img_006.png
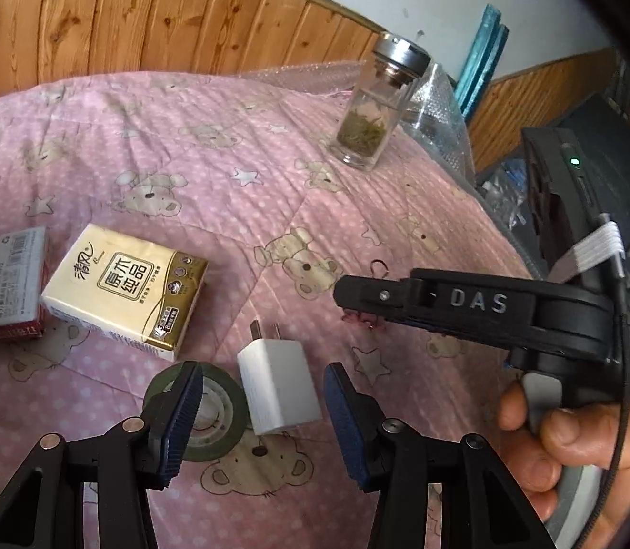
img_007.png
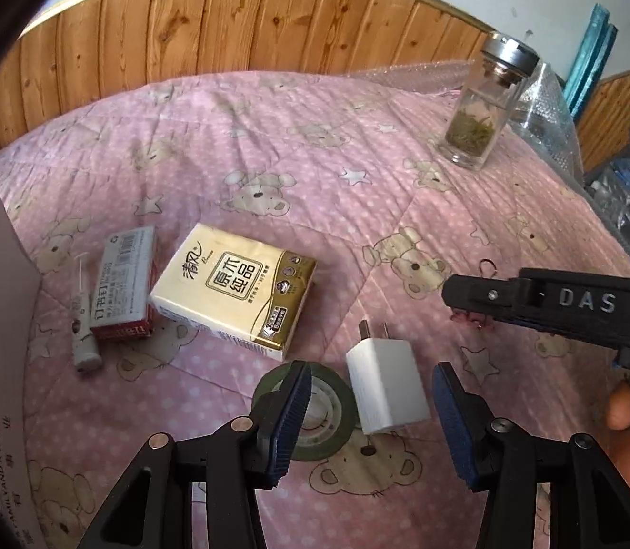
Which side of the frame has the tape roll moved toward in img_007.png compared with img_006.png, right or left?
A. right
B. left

A

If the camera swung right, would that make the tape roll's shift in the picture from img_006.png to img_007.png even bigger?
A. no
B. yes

A

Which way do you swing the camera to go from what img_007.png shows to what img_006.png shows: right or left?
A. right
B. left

A

